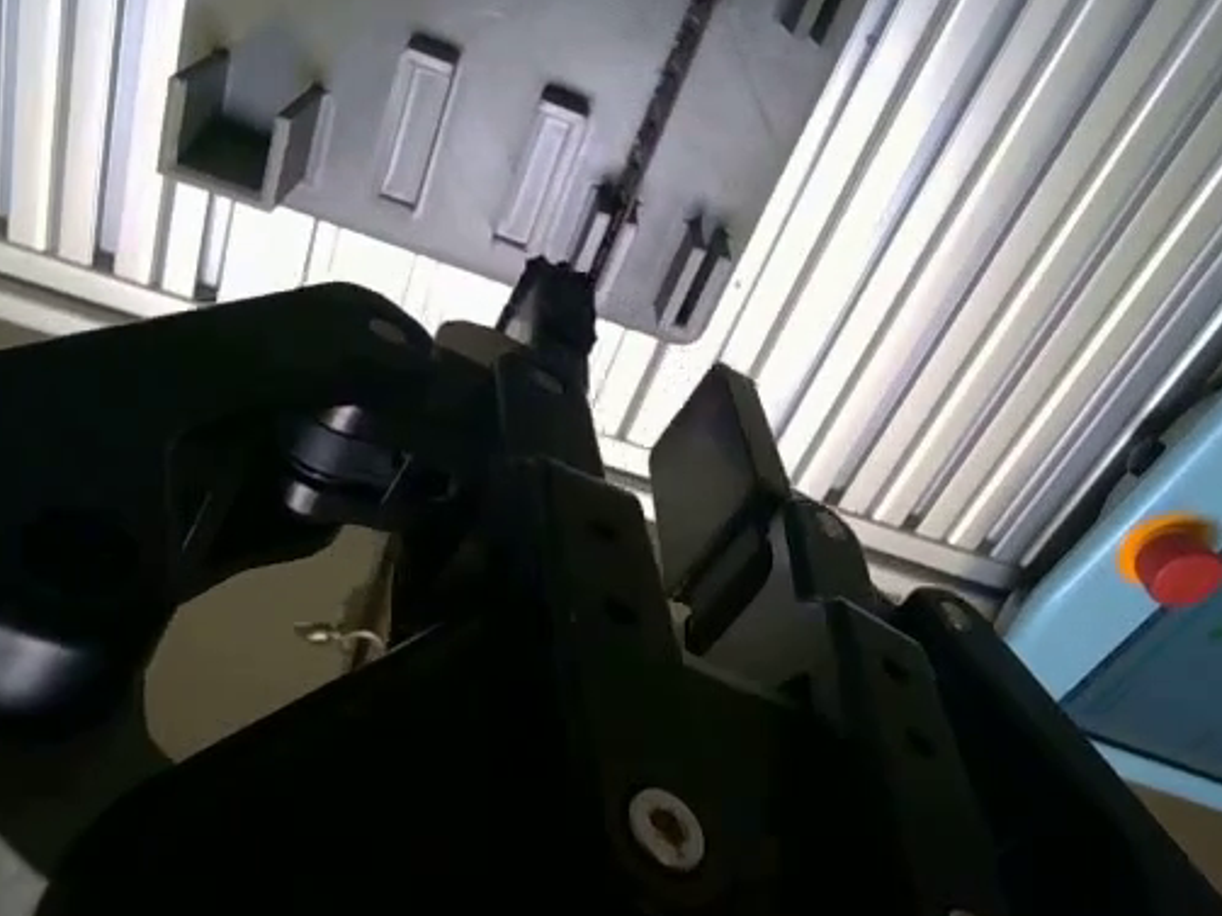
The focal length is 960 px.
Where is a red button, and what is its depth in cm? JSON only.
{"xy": [1179, 567], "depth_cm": 36.6}
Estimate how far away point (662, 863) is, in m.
0.060
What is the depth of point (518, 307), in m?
0.137
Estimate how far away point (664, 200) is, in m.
0.346
